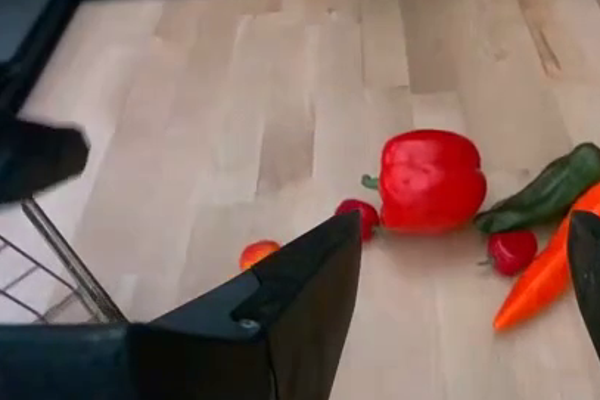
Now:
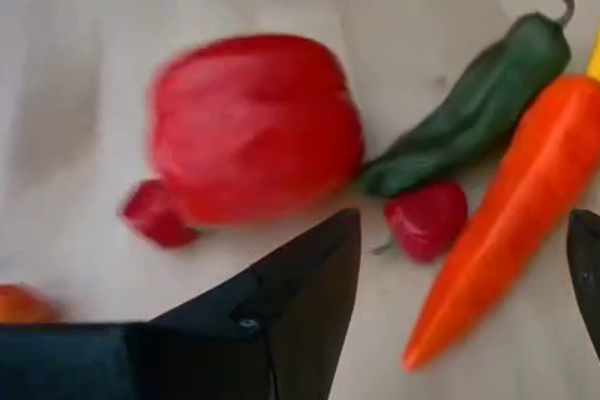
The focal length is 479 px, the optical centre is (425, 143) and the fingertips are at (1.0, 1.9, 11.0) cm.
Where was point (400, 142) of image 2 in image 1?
[502, 203]
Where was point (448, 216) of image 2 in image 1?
[526, 250]
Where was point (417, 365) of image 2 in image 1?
[502, 329]
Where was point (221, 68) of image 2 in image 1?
[420, 145]
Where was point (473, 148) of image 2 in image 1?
[545, 214]
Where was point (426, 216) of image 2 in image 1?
[514, 248]
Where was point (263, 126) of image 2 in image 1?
[439, 180]
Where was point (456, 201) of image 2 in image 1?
[532, 243]
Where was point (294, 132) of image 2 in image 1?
[452, 187]
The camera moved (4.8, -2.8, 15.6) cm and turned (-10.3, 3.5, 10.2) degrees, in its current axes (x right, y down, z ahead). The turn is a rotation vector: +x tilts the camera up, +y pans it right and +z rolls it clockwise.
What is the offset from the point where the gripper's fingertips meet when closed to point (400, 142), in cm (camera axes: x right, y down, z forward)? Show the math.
Same point in image 1: (502, 203)
Lens distortion: small
Without the rotation = (502, 203) rotated by (10.3, -3.5, -10.2) degrees = (474, 105)
Disparity in x = 474 - 400 = 74 px
Pixels from centre = 474 - 425 = 49 px
Depth = (focal length * move right - pixels from centre * move ahead) / disparity = (479 * 4.8 - 49 * 15.6) / 74 = (2299.2 - 764.4) / 74 = 1534.8 / 74 = 20.7 cm
Right of the camera = (x - centre x) * depth / focal length = (400 - 425) * 20.7 / 479 = -1.1 cm
Down from the camera = (y - centre y) * depth / focal length = (142 - 143) * 20.7 / 479 = 0.0 cm
Offset = (right, down, depth) - fingertips = (-1.1, 0.0, 20.7) - (1.0, 1.9, 11.0) = (-2.1, -1.9, 9.7) cm
Between the fingers? no
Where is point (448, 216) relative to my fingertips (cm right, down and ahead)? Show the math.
Same point in image 1: (526, 250)
Lens distortion: small
Without the rotation = (526, 250) rotated by (10.3, -3.5, -10.2) degrees = (503, 146)
Disparity in y = 146 - 216 = -70 px
Pixels from centre = 146 - 143 = 3 px
Depth = (focal length * move down - pixels from centre * move ahead) / disparity = (479 * (-2.8) - 3 * 15.6) / (-70) = (-1341.2 - 46.8) / (-70) = -1388 / (-70) = 19.8 cm
Right of the camera = (x - centre x) * depth / focal length = (448 - 425) * 19.8 / 479 = 1.0 cm
Down from the camera = (y - centre y) * depth / focal length = (216 - 143) * 19.8 / 479 = 3.0 cm
Offset = (right, down, depth) - fingertips = (1.0, 3.0, 19.8) - (1.0, 1.9, 11.0) = (0.0, 1.1, 8.8) cm
Between the fingers? no
